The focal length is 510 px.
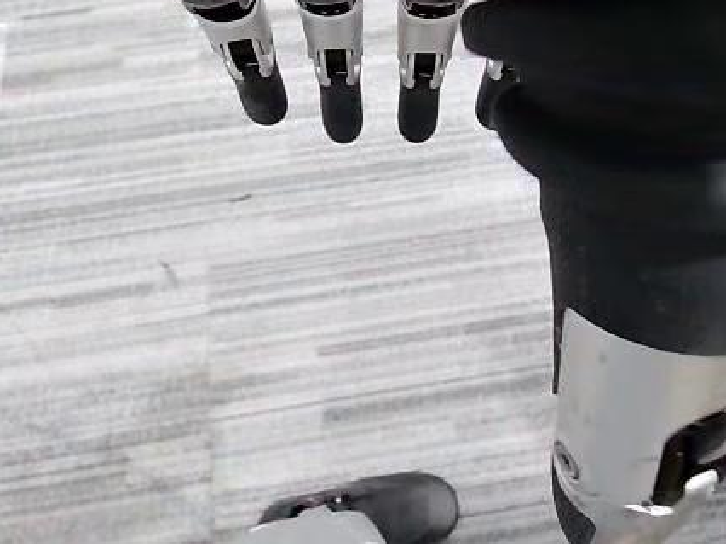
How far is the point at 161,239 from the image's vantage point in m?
0.570

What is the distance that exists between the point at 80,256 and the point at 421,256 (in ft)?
1.198

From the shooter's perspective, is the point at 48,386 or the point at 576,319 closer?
the point at 576,319

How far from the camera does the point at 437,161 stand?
598mm

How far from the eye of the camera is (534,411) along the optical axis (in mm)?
484

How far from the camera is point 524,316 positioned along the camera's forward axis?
20.50 inches

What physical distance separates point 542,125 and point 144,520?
519 mm

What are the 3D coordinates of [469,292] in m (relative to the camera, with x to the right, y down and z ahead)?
(0.113, 0.021, 0.533)

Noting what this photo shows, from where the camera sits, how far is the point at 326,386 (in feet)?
1.656

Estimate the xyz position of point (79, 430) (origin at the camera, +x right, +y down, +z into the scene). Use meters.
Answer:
(-0.265, 0.148, 0.503)

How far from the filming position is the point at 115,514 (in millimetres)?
473

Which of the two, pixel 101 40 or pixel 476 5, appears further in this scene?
pixel 101 40

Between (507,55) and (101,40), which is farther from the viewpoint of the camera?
(101,40)

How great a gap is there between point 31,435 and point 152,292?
0.546 feet

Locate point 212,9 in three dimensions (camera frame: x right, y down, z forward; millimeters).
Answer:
(-31, -55, 109)

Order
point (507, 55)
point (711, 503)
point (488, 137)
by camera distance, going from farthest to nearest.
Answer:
point (488, 137), point (711, 503), point (507, 55)

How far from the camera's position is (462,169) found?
593 mm

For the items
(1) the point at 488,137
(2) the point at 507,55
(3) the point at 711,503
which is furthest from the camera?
(1) the point at 488,137

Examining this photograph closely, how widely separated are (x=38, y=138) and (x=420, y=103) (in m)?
0.632

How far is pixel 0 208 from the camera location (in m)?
0.596

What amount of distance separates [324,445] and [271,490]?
0.194 ft

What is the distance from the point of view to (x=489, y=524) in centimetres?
45.2
